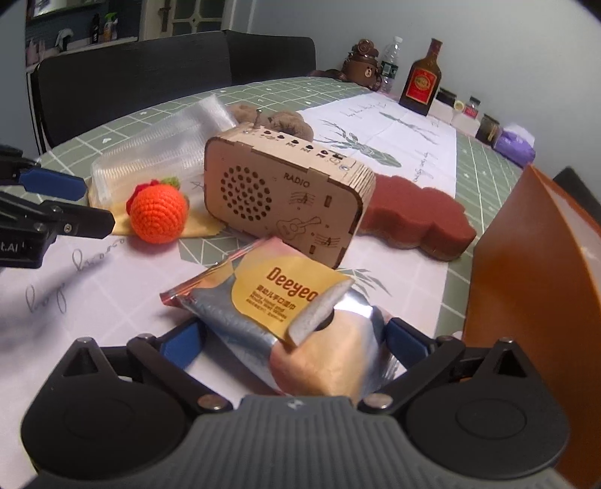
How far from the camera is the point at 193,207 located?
0.22m

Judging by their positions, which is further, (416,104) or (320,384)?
(416,104)

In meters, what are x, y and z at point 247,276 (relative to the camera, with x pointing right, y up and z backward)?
(-0.024, -0.011, -0.134)

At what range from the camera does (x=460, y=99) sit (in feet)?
2.44

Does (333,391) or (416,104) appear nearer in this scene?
(333,391)

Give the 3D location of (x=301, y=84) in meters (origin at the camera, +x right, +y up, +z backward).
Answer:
(0.014, 0.433, -0.633)

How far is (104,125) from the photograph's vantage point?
31.8cm

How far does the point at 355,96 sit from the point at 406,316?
0.66 metres

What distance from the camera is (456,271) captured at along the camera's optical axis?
23.5 centimetres

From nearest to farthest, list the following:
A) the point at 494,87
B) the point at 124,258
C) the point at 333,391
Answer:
1. the point at 333,391
2. the point at 124,258
3. the point at 494,87

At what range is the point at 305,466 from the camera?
0.125 feet

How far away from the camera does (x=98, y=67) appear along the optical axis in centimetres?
29.0

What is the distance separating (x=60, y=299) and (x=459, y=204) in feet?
1.18

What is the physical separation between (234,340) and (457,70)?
1043 millimetres

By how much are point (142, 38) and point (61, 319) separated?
6.323 ft

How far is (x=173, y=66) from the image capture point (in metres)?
0.41

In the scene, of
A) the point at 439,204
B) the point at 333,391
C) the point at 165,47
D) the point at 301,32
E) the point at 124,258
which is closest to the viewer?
the point at 333,391

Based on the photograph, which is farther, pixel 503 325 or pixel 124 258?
pixel 124 258

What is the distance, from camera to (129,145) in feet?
0.68

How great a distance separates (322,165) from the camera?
16.2 centimetres

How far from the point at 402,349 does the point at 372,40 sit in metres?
1.06

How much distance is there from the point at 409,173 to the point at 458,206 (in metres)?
0.13

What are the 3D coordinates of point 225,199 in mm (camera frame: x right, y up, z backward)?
(-52, 39, -198)
